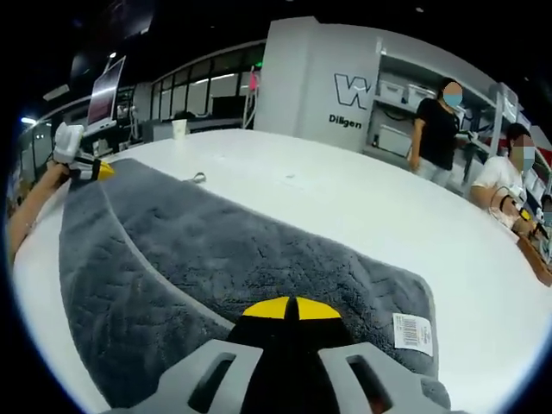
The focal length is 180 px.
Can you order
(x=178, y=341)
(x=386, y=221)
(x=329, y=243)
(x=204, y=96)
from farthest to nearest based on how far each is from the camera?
(x=204, y=96) → (x=386, y=221) → (x=329, y=243) → (x=178, y=341)

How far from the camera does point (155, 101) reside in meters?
4.150

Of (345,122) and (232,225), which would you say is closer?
(232,225)

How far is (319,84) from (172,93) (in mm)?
4512

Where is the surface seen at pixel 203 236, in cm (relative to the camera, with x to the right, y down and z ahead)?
(-8.0, 2.2, 16.5)

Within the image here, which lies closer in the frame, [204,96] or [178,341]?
[178,341]

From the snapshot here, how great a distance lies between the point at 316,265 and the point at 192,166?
0.329 metres

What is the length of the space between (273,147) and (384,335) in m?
0.616

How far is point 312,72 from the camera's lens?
2.007 m

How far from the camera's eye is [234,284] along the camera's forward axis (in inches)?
4.91

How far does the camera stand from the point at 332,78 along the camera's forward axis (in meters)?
1.943

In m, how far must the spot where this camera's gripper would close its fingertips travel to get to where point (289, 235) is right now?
0.067

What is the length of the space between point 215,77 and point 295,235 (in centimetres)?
460.8

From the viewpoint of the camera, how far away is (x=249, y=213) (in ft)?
0.700

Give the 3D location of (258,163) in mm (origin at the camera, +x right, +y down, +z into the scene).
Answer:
(-61, -116, 401)

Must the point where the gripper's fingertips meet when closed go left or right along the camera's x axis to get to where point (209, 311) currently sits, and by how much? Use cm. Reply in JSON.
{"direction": "left", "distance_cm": 6.1}

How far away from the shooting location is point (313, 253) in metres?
0.167

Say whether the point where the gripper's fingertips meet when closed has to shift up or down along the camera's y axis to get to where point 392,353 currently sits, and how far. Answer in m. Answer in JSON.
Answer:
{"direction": "down", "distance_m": 0.035}

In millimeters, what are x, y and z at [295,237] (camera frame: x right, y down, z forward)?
(10, 23, 184)

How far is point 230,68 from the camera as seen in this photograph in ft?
9.414

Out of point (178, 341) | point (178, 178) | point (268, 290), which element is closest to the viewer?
point (178, 341)

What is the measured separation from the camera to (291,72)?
1.986 m

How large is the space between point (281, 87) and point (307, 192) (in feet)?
8.399

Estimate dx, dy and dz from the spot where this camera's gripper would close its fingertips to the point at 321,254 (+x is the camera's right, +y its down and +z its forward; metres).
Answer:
(0.023, -0.018, 0.039)

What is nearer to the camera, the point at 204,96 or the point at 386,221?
the point at 386,221

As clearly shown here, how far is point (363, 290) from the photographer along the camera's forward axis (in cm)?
13.0

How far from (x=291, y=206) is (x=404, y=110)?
6.710 ft
